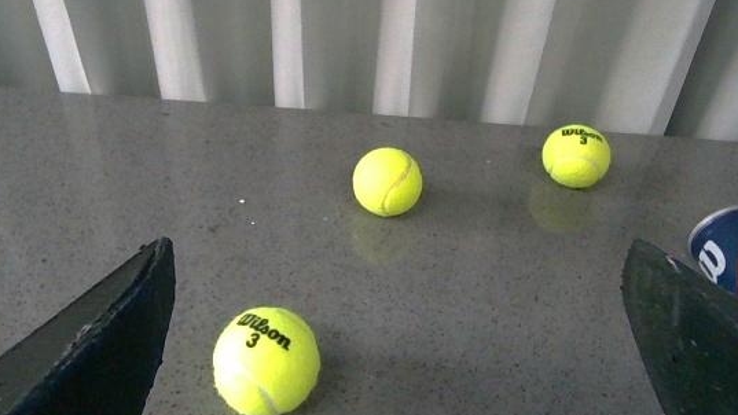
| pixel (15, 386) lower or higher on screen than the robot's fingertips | lower |
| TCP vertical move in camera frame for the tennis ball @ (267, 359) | down |
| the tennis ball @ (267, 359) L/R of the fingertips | left |
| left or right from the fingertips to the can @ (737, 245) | right |
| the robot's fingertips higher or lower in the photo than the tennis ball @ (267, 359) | higher |
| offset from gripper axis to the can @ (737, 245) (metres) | 0.294 right, 0.205 down |
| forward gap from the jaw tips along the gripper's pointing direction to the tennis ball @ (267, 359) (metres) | 0.144 |
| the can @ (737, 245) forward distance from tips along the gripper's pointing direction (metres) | 0.246 |
